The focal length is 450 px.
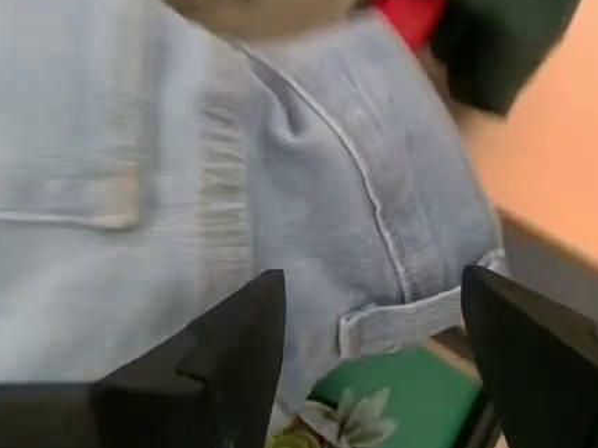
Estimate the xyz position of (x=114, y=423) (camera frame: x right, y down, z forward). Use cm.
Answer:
(-1.5, 1.6, 3.7)

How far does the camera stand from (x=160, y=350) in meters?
0.07

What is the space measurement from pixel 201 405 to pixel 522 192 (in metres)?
0.39

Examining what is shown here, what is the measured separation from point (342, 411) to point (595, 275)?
0.812 ft

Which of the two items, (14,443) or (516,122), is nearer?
(14,443)

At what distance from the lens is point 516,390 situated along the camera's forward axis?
0.08 metres

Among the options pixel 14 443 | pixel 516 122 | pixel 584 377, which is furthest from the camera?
pixel 516 122

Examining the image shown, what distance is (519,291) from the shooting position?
86mm

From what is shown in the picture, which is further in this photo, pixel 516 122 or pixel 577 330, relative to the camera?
pixel 516 122

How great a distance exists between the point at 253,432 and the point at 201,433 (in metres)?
0.03

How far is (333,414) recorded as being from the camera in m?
0.32

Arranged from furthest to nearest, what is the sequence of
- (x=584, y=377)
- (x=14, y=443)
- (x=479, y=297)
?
1. (x=479, y=297)
2. (x=584, y=377)
3. (x=14, y=443)

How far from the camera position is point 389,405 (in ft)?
1.10

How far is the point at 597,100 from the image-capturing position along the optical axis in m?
0.41

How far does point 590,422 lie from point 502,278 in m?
0.04

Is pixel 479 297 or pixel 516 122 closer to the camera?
pixel 479 297

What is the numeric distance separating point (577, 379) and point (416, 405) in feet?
1.00

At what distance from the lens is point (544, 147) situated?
0.39 meters

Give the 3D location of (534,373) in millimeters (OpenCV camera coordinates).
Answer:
(39, 25, 72)

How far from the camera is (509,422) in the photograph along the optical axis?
0.08 m

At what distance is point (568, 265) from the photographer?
0.37 m

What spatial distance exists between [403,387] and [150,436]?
1.080ft

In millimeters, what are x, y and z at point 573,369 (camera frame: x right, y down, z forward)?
(40, 21, 62)
